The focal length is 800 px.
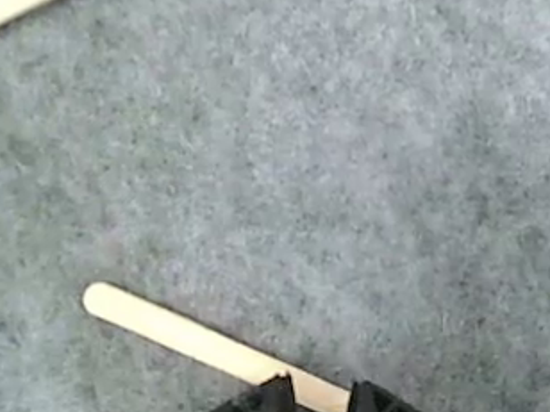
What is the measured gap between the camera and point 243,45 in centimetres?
15.3

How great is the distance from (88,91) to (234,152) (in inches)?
1.05

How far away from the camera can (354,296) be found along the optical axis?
0.495 ft

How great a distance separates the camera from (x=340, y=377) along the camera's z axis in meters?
0.148

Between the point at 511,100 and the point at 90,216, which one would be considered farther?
the point at 511,100

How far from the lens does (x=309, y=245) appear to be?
150 mm

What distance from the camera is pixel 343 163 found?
15.5 cm

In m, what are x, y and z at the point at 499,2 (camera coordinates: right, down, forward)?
(0.047, -0.043, 0.170)

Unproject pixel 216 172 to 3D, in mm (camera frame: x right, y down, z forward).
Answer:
(-10, -6, 148)

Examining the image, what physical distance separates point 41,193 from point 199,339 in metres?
0.035

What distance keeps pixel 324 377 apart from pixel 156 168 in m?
0.048

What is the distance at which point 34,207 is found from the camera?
0.138 meters

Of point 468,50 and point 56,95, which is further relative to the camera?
point 468,50

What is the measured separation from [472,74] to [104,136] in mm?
74

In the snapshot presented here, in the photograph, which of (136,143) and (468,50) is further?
(468,50)

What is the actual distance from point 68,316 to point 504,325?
83 mm

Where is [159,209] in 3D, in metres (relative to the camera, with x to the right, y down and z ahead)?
(-0.020, 0.001, 0.144)

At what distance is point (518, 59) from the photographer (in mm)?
169

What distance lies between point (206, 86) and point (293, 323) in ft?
0.150

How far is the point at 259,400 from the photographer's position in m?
0.122

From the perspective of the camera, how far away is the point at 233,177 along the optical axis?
0.487 feet
